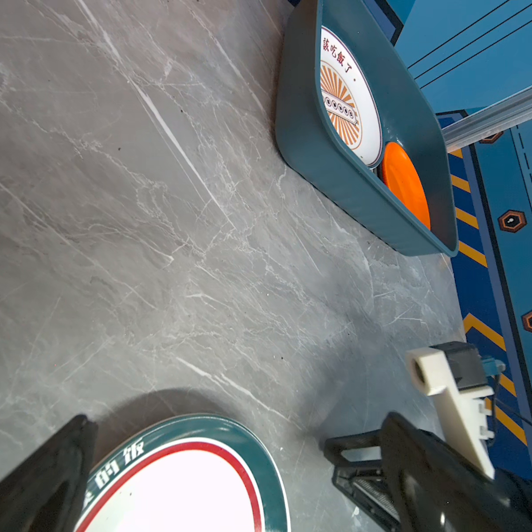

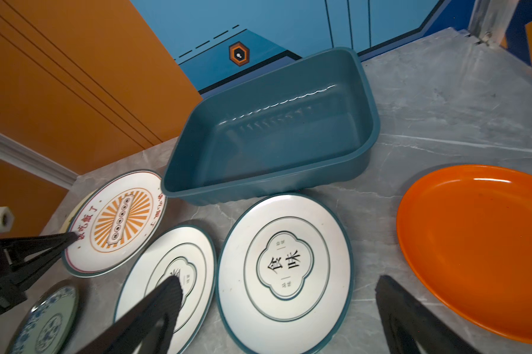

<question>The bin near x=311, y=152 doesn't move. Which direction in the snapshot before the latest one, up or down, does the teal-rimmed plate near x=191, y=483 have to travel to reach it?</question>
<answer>up</answer>
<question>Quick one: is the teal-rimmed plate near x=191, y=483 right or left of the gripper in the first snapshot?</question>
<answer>left</answer>
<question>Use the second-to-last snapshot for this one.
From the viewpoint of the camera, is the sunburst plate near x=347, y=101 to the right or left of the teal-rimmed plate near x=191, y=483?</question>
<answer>right</answer>
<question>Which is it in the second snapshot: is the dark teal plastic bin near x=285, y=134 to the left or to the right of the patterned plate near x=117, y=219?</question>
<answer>right</answer>
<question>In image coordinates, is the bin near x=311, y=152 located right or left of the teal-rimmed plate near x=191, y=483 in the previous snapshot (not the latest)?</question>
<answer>right</answer>
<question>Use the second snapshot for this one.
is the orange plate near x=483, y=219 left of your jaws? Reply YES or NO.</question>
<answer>NO</answer>
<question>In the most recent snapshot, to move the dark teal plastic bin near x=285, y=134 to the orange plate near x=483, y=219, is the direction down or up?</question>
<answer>down</answer>
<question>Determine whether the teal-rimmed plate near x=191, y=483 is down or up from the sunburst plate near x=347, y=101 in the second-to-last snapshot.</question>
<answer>down</answer>
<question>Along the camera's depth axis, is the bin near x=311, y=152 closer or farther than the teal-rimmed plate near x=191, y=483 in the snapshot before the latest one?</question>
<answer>farther</answer>
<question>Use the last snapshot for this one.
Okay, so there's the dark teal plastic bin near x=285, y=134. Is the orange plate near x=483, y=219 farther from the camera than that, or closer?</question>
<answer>closer</answer>
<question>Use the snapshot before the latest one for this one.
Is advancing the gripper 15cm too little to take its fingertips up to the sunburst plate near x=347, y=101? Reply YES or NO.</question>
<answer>YES</answer>
